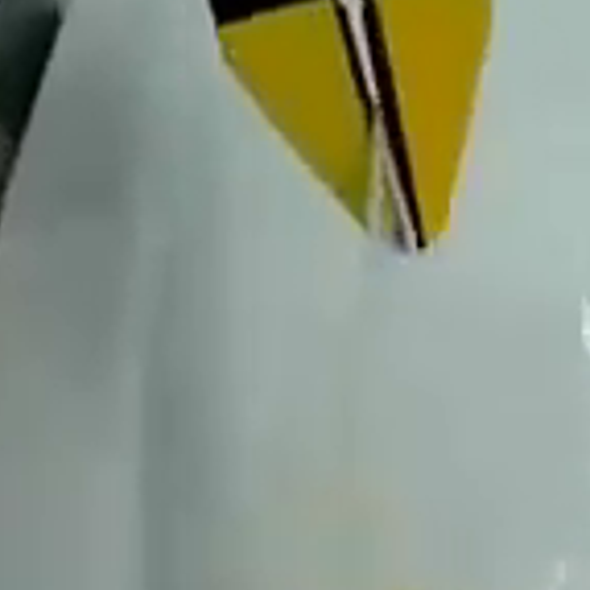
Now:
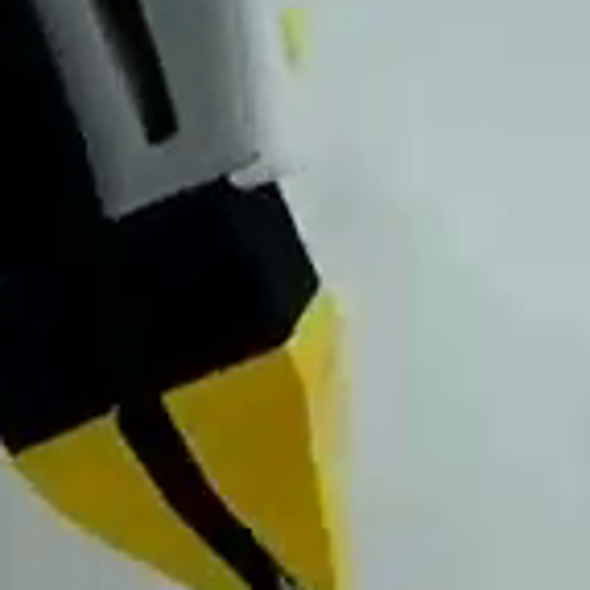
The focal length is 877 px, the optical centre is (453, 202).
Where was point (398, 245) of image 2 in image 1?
[524, 179]
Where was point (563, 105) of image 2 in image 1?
out of view
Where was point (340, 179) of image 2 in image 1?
hidden
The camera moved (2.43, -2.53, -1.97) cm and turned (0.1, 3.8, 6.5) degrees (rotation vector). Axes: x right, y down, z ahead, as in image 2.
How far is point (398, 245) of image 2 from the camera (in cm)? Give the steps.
In image 1: (524, 179)
Lens distortion: small
Corrected for the turn = (524, 179) rotated by (-0.1, -3.8, -6.5) degrees = (463, 176)
Shift in y = 176 - 245 = -69 px
Pixels from centre = 176 - 202 = -26 px
Depth = (focal length · move down - pixels from centre · move ahead) / shift = (877 · (-2.53) - (-26) · (-1.97)) / (-69) = (-2218.81 - 51.22) / (-69) = -2270.03 / (-69) = 32.9 cm
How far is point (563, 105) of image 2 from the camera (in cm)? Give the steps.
In image 1: out of view, so can't triangulate
Depth ≈ 42.0 cm
